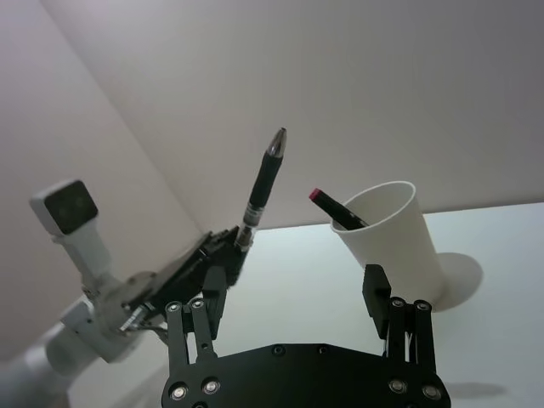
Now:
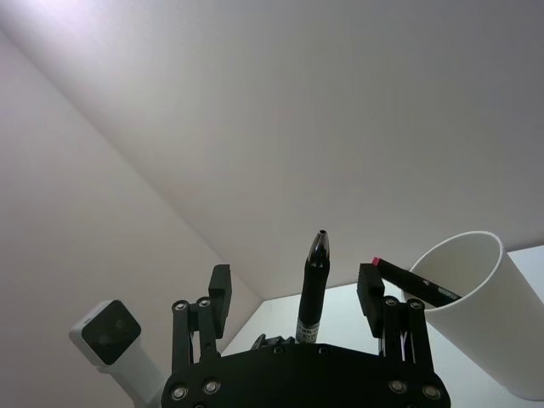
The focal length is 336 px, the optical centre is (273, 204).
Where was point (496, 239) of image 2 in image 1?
[413, 187]
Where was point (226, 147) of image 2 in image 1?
[198, 71]
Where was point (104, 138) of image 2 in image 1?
[62, 33]
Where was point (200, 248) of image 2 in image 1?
[150, 171]
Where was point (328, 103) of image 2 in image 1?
[305, 48]
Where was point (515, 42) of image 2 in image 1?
[469, 31]
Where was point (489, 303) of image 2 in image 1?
[394, 231]
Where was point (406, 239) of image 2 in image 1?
[345, 190]
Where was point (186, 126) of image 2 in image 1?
[160, 40]
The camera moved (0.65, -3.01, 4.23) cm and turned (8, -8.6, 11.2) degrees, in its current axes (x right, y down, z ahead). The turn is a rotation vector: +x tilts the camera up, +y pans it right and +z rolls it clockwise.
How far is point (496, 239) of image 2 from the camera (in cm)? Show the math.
In image 1: (413, 187)
Lens distortion: small
Without the rotation = (413, 187) rotated by (-8, 8.6, -11.2) degrees = (474, 200)
Shift in y = 200 - 239 = -39 px
Pixels from centre = 200 - 204 = -4 px
Depth = (focal length * move down - pixels from centre * move ahead) / shift = (336 * (-3.01) - (-4) * 4.23) / (-39) = (-1011.36 - (-16.92)) / (-39) = -994.44 / (-39) = 25.5 cm
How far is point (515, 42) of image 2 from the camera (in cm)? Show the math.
In image 1: (469, 31)
Lens distortion: small
Without the rotation = (469, 31) rotated by (-8, 8.6, -11.2) degrees = (490, 34)
Shift in x = 490 - 515 = -25 px
Pixels from centre = 490 - 273 = 217 px
Depth = (focal length * move right - pixels from centre * move ahead) / shift = (336 * 0.65 - 217 * 4.23) / (-25) = (218.4 - 917.91) / (-25) = -699.51 / (-25) = 28.0 cm
